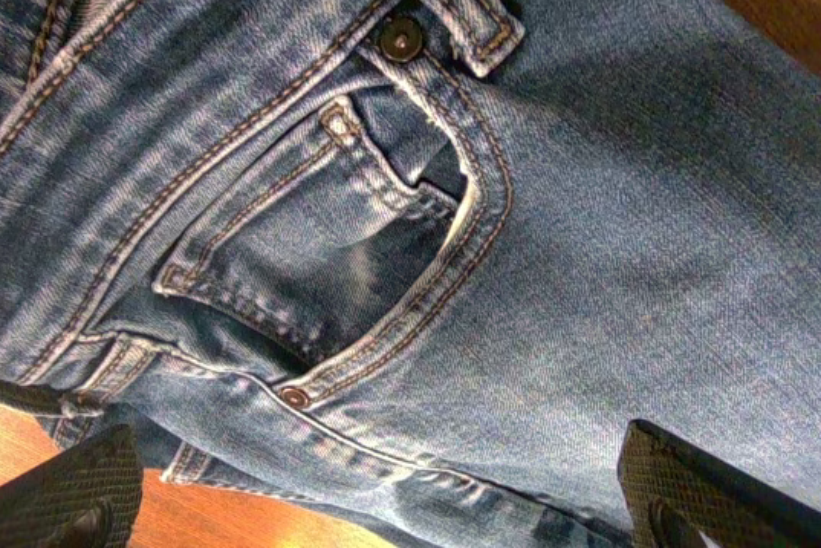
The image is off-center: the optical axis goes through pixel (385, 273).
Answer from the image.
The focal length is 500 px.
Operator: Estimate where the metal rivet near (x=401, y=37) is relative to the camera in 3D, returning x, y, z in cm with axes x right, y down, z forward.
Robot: (0.5, -7.0, 14.6)
